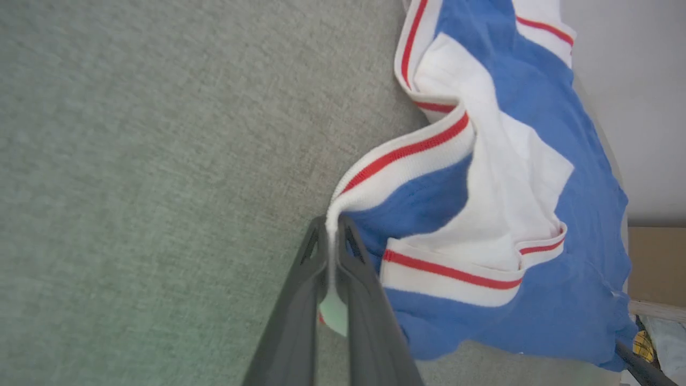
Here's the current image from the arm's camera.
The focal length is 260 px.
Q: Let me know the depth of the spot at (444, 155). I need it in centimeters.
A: 11.2 cm
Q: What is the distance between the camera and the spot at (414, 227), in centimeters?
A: 11.1 cm
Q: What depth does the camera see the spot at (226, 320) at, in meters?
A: 0.086 m
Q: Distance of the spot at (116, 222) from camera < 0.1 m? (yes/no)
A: yes
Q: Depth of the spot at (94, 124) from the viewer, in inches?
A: 2.7 in
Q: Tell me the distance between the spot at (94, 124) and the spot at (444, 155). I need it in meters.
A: 0.119 m
